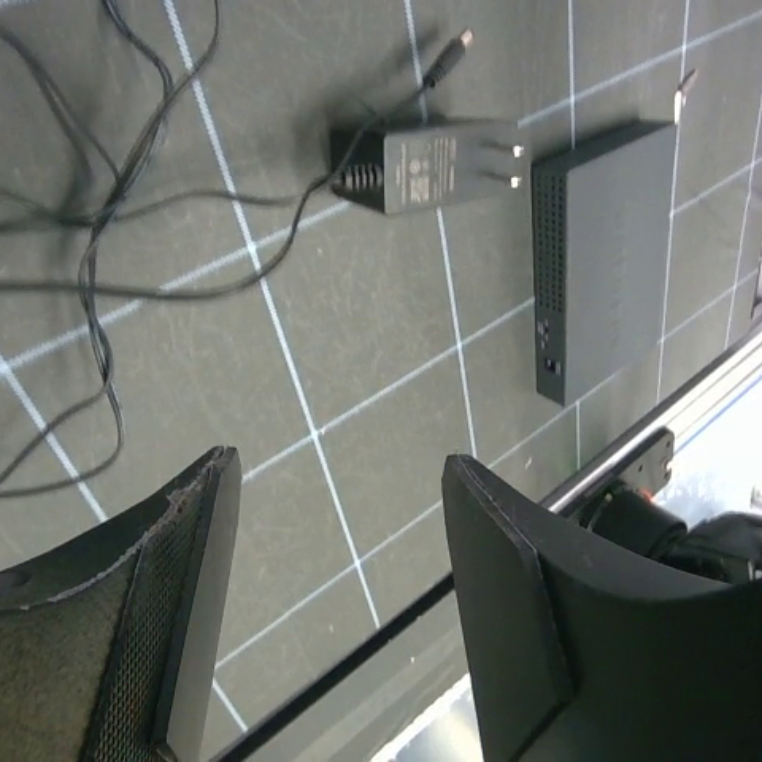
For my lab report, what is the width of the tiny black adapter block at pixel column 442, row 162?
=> I'd estimate 33 millimetres.
